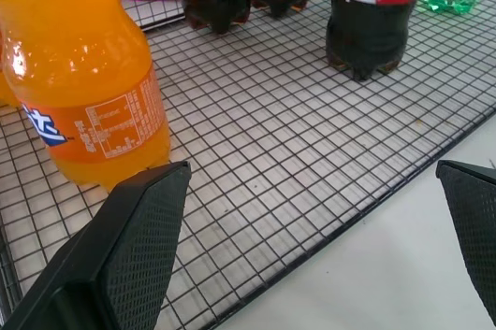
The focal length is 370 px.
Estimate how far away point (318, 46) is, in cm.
32.7
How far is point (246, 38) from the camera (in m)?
0.33
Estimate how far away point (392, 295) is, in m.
0.17
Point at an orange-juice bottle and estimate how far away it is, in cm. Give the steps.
Position in the image: (70, 59)
Edges: (3, 68), (138, 26)
Size in the image = sqrt((138 - 3)^2 + (68 - 26)^2) = 141 px
Real size ≈ 6.1 cm
Distance = focal length * real size / size in the image = 370 * 6.1 / 141 = 16.0 cm
